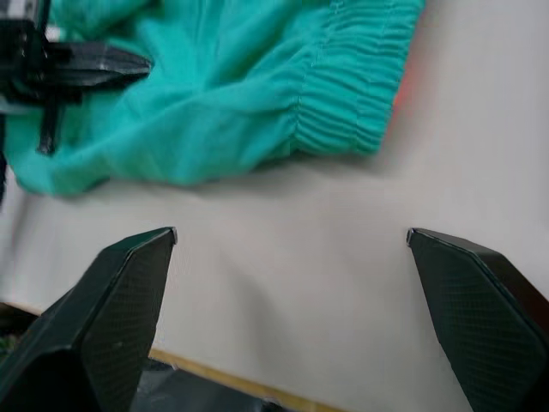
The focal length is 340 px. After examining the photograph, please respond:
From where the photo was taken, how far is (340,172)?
4.67 inches

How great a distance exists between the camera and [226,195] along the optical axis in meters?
0.15

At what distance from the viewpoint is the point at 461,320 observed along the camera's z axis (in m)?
0.07

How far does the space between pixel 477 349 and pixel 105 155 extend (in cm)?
18.3

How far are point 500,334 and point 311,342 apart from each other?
0.222 feet

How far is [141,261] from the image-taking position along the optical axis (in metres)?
0.07

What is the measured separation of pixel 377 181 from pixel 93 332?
9.2 cm

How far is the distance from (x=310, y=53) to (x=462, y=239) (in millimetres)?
73

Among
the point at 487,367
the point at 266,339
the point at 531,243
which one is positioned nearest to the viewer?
the point at 487,367

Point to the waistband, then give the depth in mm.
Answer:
[351,102], 103 mm

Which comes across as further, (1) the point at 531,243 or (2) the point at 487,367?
(1) the point at 531,243

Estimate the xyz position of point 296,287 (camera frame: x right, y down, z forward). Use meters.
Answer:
(0.008, 0.031, 0.125)

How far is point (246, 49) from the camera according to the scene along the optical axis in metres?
0.13

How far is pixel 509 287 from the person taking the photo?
0.207 feet

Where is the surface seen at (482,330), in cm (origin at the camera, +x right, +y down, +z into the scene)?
(4.2, 2.6, 6.7)

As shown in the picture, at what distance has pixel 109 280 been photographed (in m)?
0.06

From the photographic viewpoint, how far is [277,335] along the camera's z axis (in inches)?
5.01

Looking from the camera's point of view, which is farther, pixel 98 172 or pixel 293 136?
pixel 98 172
